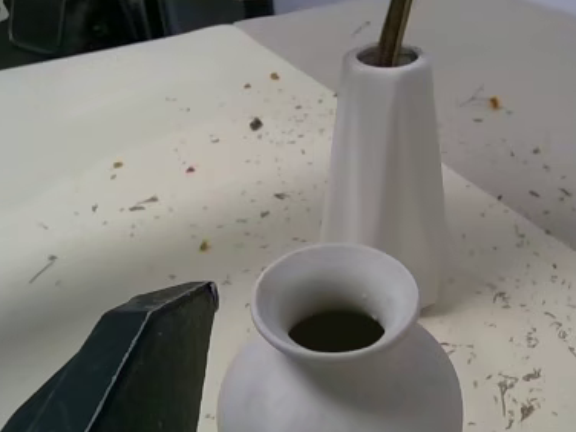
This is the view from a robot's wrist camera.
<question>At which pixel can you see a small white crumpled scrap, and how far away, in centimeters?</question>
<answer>small white crumpled scrap not found</answer>
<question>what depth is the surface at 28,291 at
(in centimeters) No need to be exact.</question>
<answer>approximately 39 cm</answer>
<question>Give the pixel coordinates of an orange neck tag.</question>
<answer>not in this picture</answer>
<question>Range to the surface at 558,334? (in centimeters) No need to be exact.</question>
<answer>approximately 32 cm</answer>
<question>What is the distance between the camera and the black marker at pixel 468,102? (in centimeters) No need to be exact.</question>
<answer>no black marker visible</answer>
